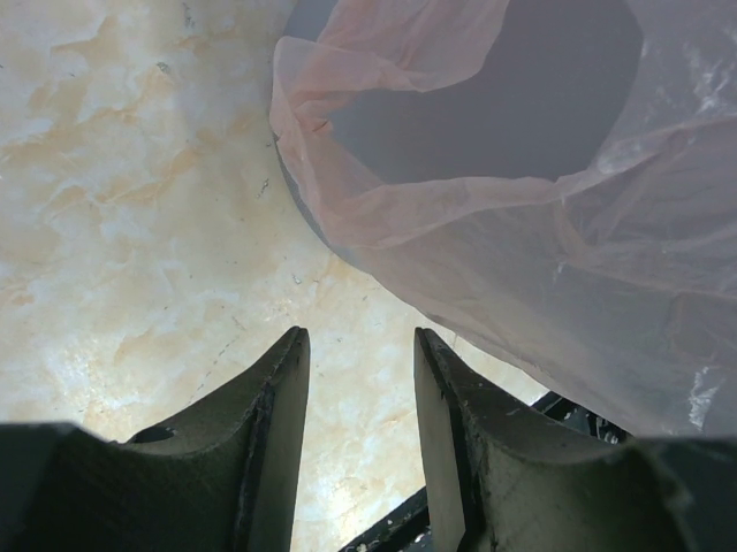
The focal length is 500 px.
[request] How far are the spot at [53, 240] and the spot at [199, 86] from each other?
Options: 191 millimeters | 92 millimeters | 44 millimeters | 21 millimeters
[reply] 92 millimeters
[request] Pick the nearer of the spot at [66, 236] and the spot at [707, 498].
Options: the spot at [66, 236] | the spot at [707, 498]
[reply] the spot at [707, 498]
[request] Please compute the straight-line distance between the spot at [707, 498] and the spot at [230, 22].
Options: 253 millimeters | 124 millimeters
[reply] 253 millimeters
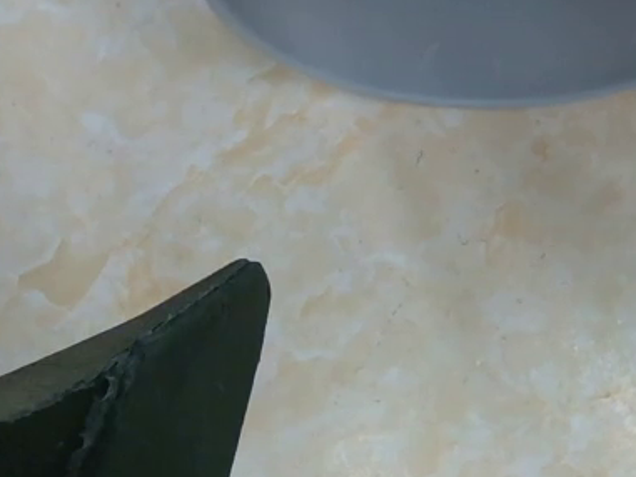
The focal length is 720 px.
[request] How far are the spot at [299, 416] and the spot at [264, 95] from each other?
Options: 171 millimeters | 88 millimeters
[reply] 171 millimeters
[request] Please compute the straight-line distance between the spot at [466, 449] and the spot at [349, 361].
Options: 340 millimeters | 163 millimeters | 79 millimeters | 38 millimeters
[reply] 79 millimeters
